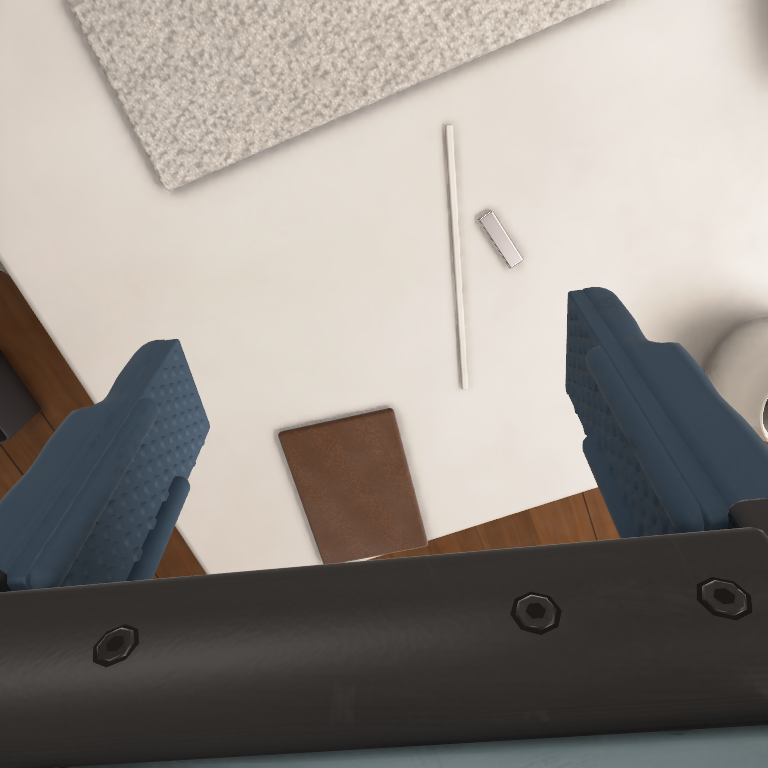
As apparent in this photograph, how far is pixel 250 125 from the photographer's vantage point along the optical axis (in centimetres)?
44.0

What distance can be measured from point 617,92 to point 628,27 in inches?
1.63

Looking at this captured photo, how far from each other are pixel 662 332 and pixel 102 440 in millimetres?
505

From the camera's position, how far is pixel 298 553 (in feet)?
2.02

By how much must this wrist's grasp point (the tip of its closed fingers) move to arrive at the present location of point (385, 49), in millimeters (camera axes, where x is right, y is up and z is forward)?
(3, 229, 267)

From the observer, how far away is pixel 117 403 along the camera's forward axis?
12.4 centimetres

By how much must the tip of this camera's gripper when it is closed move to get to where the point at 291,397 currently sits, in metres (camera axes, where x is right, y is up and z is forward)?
(-0.082, -0.018, 0.390)

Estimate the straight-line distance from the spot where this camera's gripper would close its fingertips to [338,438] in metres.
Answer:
0.40

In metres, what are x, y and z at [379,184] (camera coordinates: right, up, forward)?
(-0.004, 0.155, 0.468)

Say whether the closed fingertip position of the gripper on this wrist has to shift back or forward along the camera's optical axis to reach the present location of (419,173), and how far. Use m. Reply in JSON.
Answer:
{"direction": "forward", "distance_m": 0.311}

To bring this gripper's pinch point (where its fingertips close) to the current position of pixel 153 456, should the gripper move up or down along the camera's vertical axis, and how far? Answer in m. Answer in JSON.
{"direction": "down", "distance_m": 0.021}

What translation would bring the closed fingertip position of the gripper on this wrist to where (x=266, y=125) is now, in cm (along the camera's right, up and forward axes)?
(-8.4, 18.4, 28.6)

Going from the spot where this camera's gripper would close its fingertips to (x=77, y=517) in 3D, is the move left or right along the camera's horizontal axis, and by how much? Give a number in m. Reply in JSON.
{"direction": "left", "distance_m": 0.048}

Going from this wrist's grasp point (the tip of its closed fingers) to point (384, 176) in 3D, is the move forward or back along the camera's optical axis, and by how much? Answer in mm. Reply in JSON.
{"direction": "forward", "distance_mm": 312}

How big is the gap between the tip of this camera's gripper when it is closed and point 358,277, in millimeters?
355

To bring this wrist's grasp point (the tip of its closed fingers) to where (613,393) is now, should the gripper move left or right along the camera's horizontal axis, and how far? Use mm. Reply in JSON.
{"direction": "right", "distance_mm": 43}

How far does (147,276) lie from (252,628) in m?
0.48

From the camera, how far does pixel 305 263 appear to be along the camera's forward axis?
1.617ft

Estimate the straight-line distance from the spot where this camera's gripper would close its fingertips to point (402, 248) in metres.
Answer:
0.35

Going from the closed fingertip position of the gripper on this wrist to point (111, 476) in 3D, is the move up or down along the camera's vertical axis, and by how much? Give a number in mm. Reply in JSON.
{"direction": "down", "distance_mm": 22}
